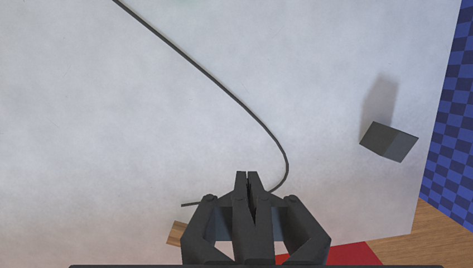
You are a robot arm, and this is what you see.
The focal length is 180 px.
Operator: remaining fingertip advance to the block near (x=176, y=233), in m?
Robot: roughly 0.158 meters
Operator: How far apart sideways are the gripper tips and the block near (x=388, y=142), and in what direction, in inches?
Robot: 8.7 inches right
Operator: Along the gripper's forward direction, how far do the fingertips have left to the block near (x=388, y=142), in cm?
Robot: roughly 13.4 centimeters
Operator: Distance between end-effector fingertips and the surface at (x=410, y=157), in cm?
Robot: roughly 37.5 centimeters
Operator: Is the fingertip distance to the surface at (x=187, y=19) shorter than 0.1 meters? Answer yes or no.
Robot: no
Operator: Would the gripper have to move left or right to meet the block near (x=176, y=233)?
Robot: left
